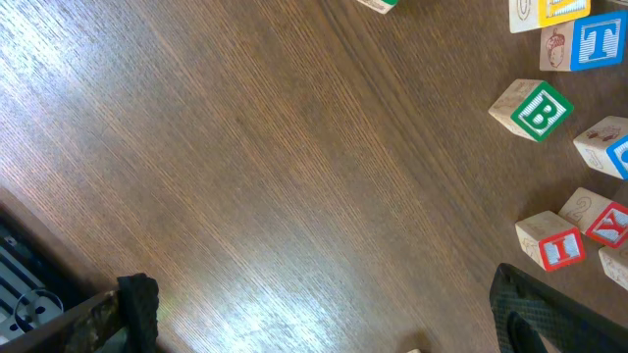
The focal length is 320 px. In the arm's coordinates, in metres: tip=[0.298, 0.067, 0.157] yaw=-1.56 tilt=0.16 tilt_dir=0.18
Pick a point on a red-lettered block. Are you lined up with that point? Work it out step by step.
Red-lettered block: pixel (606, 230)
Where the gripper would land: (319, 156)
Error right in the image ≈ 0.217 m
Error up in the image ≈ -0.046 m
Image right, in the arm's axes = (cos(yaw), sin(yaw)) = (cos(-1.56), sin(-1.56)) = (0.011, -1.000)
Image up, in the arm's axes = (-sin(yaw), cos(yaw)) = (1.000, 0.011)
Move = error right × image right + error up × image up = 0.217 × (0.011, -1.000) + (-0.046) × (1.000, 0.011) = (-0.044, -0.218) m
Goal = tip + move = (0.298, 0.067) + (-0.044, -0.218) = (0.254, -0.151) m
Distance to move = √((-0.044)² + (-0.218)²) = 0.222 m
Lined up (within 0.02 m)? 0.222 ≥ 0.02, so no
